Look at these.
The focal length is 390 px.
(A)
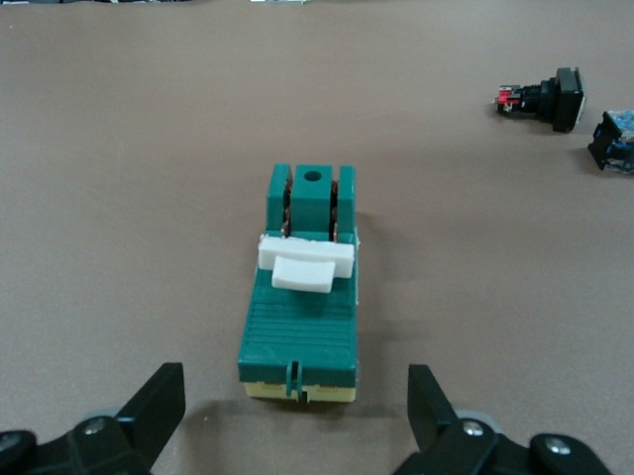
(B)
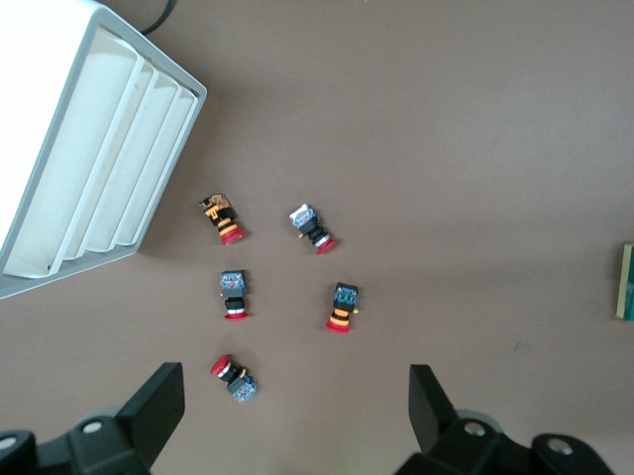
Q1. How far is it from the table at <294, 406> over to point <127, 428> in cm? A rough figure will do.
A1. 60

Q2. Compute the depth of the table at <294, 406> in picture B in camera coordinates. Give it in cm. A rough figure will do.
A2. 66

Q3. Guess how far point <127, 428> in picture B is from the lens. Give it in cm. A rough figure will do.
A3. 11

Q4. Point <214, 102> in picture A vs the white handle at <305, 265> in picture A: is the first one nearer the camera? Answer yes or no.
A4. no

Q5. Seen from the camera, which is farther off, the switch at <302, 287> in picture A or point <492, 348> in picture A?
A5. point <492, 348> in picture A

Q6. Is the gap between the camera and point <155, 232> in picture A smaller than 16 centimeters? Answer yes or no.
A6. no

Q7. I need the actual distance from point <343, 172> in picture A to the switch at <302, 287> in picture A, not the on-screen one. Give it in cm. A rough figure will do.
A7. 7

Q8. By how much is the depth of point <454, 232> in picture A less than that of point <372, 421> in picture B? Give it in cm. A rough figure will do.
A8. 44

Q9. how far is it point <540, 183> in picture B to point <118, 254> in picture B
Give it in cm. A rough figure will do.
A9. 66

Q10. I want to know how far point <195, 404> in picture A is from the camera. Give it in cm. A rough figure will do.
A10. 15

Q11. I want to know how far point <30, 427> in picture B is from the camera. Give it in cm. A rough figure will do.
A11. 68

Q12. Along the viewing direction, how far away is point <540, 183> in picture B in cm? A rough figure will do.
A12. 60

